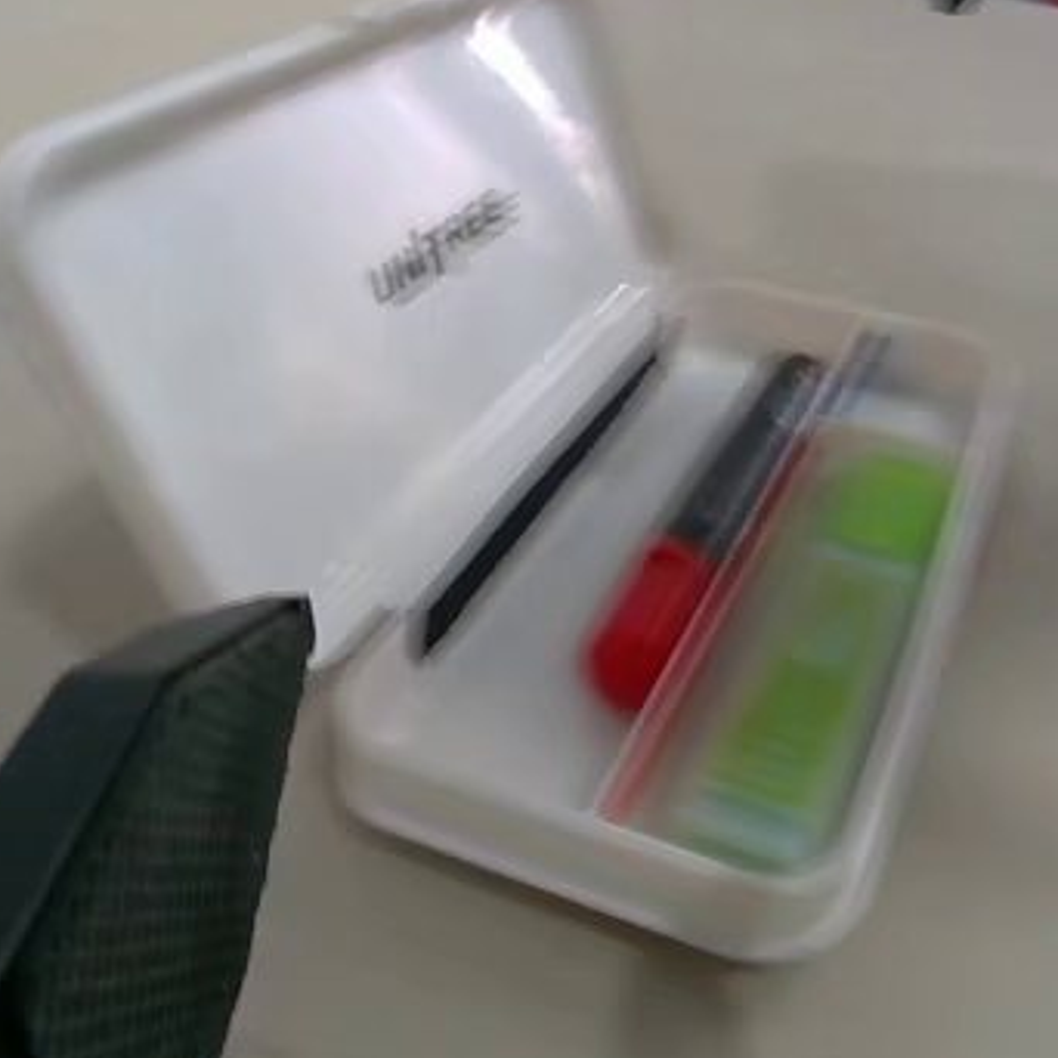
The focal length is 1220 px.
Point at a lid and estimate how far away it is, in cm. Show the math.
Position in the image: (323, 279)
Endpoints: (260, 52), (445, 560)
Span in pixels = √((445 − 260)² + (560 − 52)²) = 541 px
Real span ≈ 9.2 cm
Distance = focal length × real span ÷ span in pixels = 1220 × 9.2 ÷ 541 = 20.7 cm
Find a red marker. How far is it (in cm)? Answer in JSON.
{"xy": [722, 505], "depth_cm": 24.6}
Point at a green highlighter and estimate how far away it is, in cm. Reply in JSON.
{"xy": [771, 790], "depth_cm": 20.3}
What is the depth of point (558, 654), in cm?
22.8
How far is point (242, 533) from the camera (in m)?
0.184
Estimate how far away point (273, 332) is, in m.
0.199
